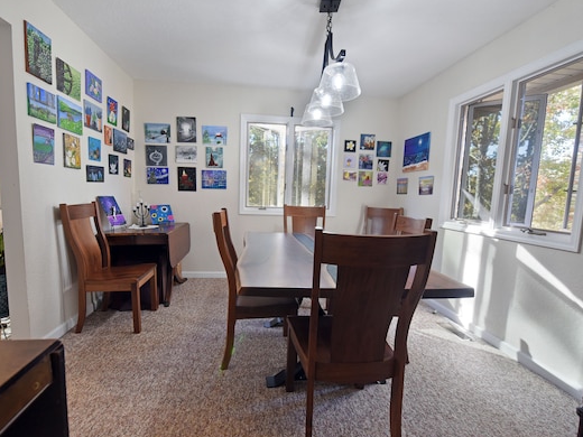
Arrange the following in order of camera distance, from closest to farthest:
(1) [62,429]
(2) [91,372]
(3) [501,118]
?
1. (1) [62,429]
2. (2) [91,372]
3. (3) [501,118]

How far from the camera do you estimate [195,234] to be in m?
3.38

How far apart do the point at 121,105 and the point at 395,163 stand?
3.23 meters

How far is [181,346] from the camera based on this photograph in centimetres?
188

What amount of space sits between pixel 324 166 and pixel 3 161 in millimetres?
2946

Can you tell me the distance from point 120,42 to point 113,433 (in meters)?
2.83

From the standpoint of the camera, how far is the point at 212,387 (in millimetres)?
1499

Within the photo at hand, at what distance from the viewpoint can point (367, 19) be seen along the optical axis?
6.70 feet

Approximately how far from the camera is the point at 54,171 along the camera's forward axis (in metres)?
1.87

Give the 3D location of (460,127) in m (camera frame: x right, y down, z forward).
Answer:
(1.55, -0.84, 2.70)

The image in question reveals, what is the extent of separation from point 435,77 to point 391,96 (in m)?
0.63

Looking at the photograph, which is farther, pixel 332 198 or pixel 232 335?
pixel 332 198

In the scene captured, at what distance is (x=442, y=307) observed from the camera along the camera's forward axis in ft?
8.92

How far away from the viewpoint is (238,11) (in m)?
1.95

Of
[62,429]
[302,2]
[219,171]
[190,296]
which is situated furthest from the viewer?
[219,171]

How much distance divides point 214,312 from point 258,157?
6.28 feet

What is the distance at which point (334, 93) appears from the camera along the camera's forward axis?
1934mm

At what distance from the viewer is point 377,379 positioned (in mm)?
1107

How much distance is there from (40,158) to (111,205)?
914 millimetres

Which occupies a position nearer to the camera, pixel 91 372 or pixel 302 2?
pixel 91 372

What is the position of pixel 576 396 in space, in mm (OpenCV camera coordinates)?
(1564, 982, 1592)

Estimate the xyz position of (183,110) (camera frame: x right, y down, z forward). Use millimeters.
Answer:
(-1280, -1263, 3235)

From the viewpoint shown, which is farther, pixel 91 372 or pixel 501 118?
pixel 501 118
